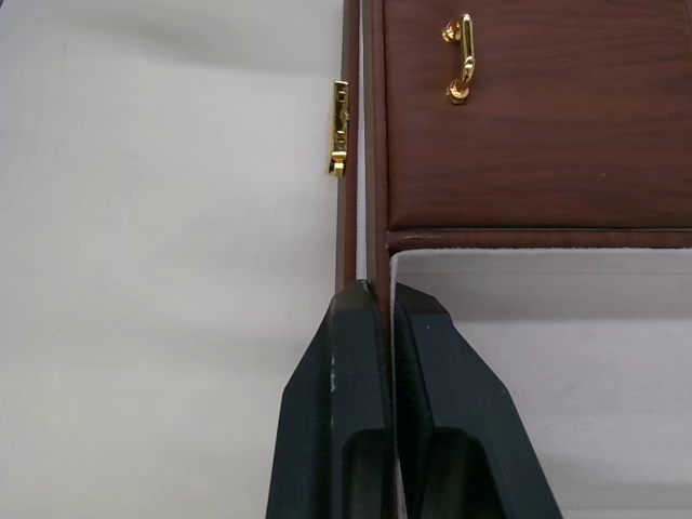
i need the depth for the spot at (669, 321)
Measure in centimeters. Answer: Approximately 11.5 cm.
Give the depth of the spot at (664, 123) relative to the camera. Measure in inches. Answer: That's 3.8 in.
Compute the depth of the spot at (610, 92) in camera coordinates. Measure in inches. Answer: It's roughly 3.9 in from the lens.
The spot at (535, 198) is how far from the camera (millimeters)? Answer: I'd say 89 mm.
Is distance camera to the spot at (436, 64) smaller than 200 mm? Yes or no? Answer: yes
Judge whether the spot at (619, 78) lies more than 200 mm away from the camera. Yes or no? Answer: no
